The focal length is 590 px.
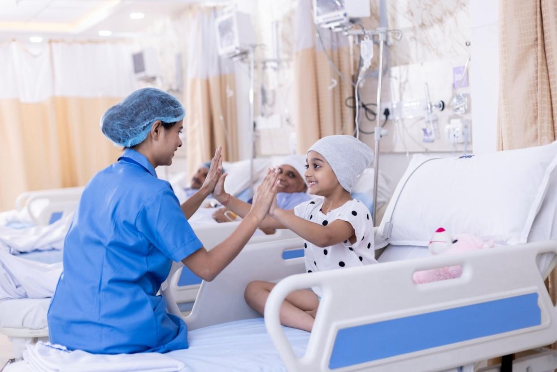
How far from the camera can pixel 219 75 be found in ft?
16.8

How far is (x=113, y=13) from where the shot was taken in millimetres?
5441

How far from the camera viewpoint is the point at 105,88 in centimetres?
635

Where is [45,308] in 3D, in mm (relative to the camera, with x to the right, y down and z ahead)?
(-869, 457, 2184)

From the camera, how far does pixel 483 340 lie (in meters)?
1.57

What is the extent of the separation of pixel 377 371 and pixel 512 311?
1.52 feet

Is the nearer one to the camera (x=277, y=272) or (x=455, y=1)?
(x=277, y=272)

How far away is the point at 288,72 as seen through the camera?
4.40 m

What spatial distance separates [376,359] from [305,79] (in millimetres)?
2528

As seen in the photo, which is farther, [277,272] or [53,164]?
[53,164]

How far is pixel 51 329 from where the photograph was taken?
1559mm

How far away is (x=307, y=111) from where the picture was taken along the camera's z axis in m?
3.70

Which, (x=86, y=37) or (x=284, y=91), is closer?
(x=284, y=91)

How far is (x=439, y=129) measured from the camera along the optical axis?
10.0 ft

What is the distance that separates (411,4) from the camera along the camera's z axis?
127 inches

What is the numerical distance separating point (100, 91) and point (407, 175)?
485 cm

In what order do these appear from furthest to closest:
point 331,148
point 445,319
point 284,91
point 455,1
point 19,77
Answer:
point 19,77 → point 284,91 → point 455,1 → point 331,148 → point 445,319

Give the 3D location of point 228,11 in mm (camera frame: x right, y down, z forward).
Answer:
(-421, -1480, 4988)

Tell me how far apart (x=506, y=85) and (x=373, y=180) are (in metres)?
1.06

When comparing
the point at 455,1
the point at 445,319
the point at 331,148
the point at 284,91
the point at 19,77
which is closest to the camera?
the point at 445,319

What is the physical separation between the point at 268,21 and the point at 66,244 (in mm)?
3423

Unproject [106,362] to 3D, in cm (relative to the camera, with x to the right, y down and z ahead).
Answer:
(-41, 42, 140)

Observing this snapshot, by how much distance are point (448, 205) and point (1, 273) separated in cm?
168
